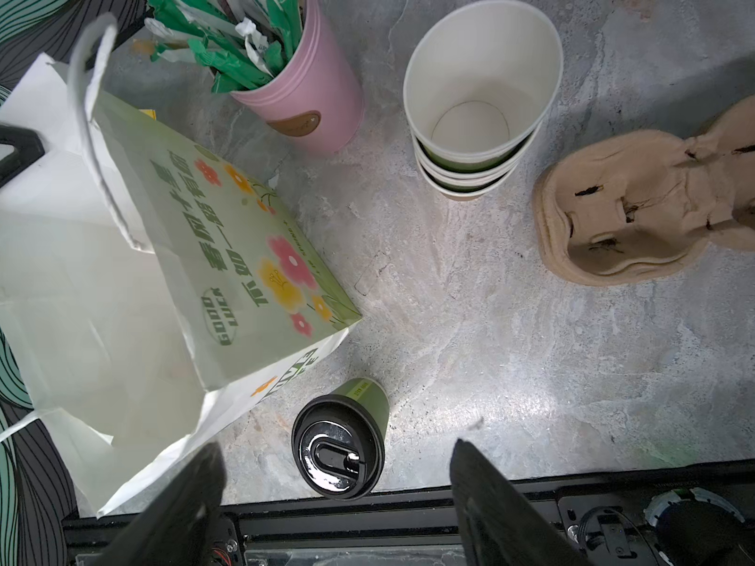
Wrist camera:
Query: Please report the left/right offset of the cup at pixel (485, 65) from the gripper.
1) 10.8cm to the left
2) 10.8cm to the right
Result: 2
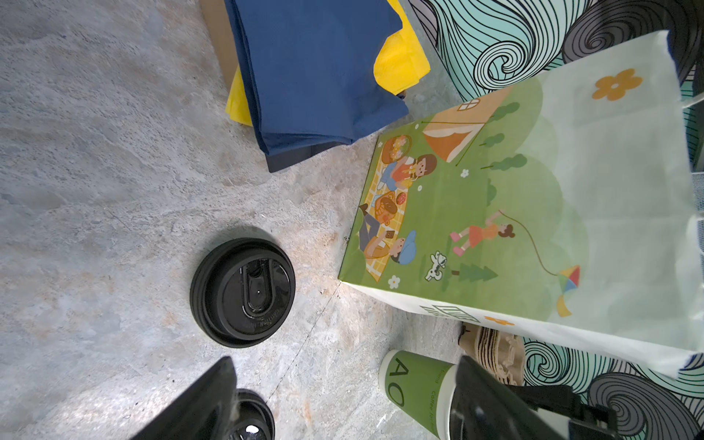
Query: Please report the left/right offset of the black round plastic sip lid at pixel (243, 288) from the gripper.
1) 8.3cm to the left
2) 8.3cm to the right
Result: 1
